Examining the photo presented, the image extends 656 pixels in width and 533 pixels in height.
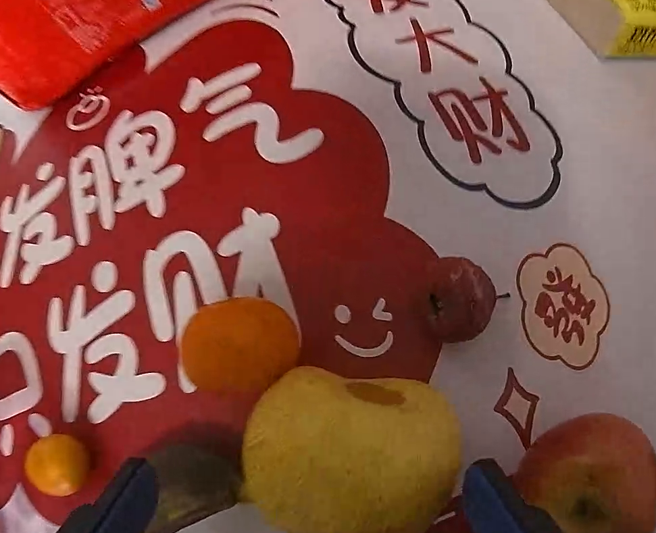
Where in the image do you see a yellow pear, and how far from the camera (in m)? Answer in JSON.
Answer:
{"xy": [349, 454], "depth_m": 0.099}

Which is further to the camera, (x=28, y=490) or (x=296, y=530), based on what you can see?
(x=28, y=490)

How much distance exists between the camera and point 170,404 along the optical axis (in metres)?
0.174

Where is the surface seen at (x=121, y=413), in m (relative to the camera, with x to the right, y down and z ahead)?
(-0.101, 0.068, 0.175)

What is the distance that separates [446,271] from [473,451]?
0.253 ft

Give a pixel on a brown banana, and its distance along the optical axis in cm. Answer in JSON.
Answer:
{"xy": [173, 502], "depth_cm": 13.7}

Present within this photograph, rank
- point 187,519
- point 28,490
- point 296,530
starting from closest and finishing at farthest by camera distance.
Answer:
point 296,530
point 187,519
point 28,490

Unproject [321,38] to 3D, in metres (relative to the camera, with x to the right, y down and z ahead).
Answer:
(-0.002, -0.138, 0.223)

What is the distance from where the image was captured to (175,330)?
184 millimetres

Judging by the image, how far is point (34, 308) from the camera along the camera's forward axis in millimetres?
197

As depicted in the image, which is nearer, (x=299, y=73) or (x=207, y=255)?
(x=207, y=255)

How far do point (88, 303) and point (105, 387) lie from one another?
4.6 cm

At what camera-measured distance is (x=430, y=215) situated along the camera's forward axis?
0.608ft

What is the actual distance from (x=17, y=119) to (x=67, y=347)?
20.2 cm

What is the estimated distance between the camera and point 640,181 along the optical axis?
18.1 centimetres

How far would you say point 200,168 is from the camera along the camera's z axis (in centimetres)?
20.5

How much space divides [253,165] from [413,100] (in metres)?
0.089

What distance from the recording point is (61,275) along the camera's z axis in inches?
7.87

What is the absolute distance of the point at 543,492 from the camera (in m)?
0.110
